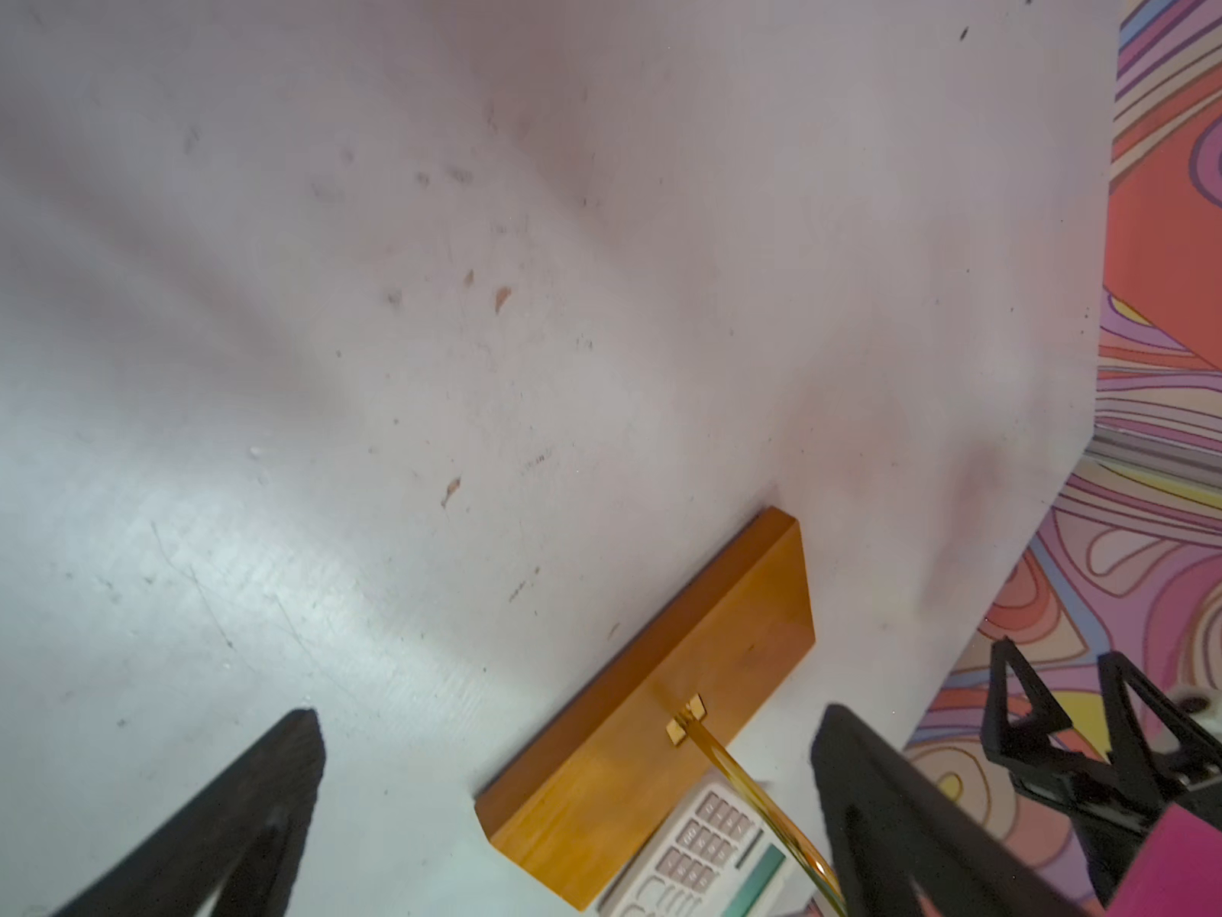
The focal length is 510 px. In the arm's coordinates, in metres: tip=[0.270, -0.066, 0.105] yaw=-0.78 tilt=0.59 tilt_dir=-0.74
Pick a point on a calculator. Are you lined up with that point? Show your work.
Calculator: pixel (715, 867)
Where the gripper would land: (386, 502)
Error right in the image ≈ 0.188 m
Error up in the image ≈ -0.341 m
Image right, in the arm's axes = (cos(yaw), sin(yaw)) = (cos(-0.78), sin(-0.78)) = (0.711, -0.703)
Image up, in the arm's axes = (-sin(yaw), cos(yaw)) = (0.703, 0.711)
Move = error right × image right + error up × image up = 0.188 × (0.711, -0.703) + (-0.341) × (0.703, 0.711) = (-0.106, -0.375) m
New position = tip + move = (0.270, -0.066) + (-0.106, -0.375) = (0.164, -0.441) m
Length of the move = √((-0.106)² + (-0.375)²) = 0.390 m
Lined up (within 0.02 m)? 0.390 ≥ 0.02, so no
